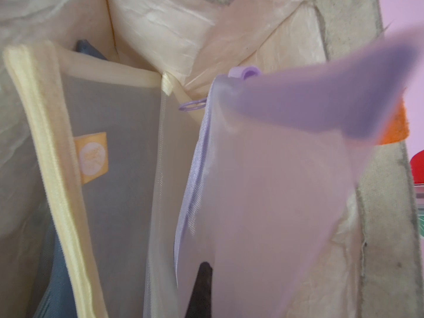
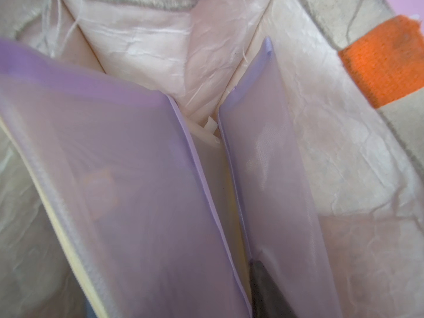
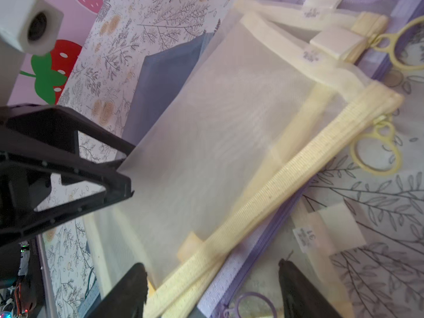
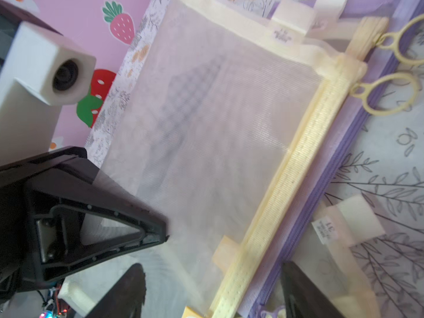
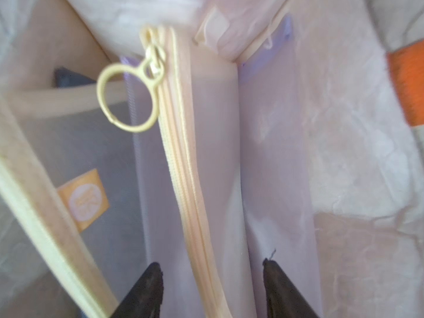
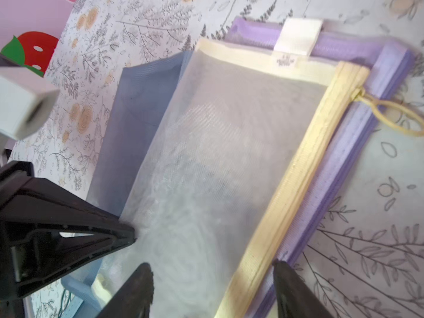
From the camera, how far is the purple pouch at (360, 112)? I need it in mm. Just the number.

101

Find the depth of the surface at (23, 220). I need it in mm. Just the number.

118

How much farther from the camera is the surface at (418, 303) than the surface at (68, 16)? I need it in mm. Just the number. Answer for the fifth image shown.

22

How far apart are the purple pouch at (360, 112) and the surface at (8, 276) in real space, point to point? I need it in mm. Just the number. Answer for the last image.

223

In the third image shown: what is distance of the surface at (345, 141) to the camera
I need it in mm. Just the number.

96

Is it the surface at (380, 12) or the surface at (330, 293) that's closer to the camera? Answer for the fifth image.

surface at (380, 12)

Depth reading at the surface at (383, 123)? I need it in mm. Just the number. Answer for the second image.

121

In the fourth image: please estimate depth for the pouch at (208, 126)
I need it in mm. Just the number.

124

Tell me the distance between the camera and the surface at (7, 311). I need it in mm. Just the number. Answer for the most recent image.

277

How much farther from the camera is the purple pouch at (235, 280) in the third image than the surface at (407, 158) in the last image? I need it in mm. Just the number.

22

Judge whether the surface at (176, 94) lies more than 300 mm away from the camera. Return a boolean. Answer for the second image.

False

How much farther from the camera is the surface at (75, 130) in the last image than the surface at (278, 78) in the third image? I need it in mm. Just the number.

166

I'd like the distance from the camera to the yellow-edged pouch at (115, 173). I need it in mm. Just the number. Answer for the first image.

110

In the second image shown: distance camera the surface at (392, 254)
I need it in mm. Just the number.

121

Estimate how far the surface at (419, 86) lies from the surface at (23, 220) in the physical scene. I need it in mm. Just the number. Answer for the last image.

229

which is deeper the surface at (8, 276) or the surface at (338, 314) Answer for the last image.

surface at (8, 276)

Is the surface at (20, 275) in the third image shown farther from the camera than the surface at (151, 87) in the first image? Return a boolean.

True

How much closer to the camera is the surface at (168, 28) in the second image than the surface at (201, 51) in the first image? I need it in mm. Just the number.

24

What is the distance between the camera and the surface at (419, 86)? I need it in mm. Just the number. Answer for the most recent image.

101

